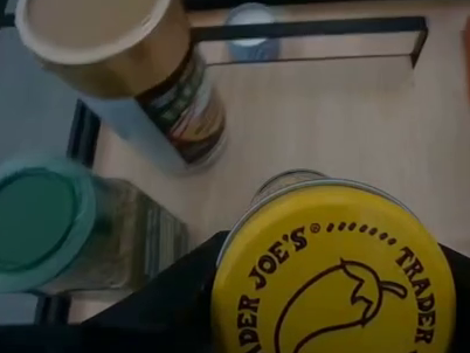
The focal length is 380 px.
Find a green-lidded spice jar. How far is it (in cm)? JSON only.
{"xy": [66, 232], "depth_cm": 11.4}
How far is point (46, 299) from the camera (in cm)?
34.0
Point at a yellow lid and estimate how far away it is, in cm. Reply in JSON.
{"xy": [332, 291], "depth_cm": 6.8}
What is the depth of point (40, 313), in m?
0.338
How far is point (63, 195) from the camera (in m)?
0.118
